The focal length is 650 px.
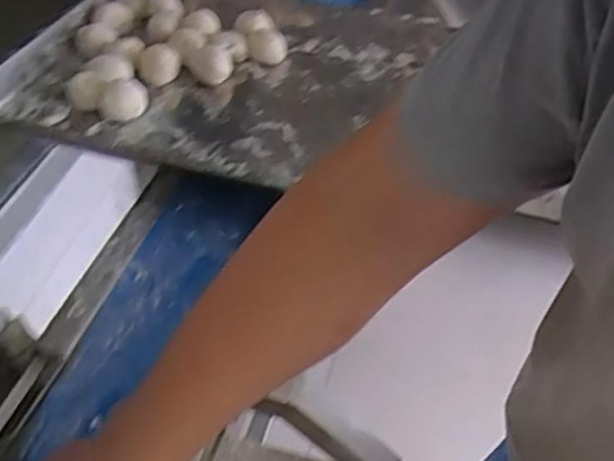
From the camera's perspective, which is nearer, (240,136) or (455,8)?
(240,136)

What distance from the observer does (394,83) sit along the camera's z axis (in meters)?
0.847

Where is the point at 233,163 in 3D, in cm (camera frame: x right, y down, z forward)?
(-8.2, -7.5, 72.7)

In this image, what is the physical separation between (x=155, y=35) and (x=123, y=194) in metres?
0.676

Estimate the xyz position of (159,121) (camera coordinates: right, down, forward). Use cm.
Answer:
(-17.5, -13.0, 77.5)

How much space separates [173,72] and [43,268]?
2.428ft

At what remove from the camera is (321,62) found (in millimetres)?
880

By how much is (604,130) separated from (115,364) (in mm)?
427

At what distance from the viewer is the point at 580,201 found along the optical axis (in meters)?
0.303

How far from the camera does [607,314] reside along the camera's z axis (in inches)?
11.86

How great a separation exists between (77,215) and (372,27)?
2.652 feet

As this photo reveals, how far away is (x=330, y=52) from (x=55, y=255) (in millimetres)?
823

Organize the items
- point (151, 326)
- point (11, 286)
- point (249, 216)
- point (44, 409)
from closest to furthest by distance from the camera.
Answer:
point (44, 409), point (151, 326), point (249, 216), point (11, 286)

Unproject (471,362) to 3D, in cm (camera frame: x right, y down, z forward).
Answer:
(35.5, 28.5, 140.9)

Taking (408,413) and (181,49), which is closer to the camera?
(181,49)

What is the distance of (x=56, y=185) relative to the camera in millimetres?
1319

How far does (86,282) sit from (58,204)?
0.805 m

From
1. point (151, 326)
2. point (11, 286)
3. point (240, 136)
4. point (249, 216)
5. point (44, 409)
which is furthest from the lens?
point (11, 286)

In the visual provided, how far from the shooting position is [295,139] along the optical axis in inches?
30.06

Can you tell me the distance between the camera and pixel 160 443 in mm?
378

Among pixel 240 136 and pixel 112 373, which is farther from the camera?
pixel 240 136

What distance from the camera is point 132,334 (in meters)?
0.567

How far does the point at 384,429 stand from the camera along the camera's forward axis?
135.9 cm
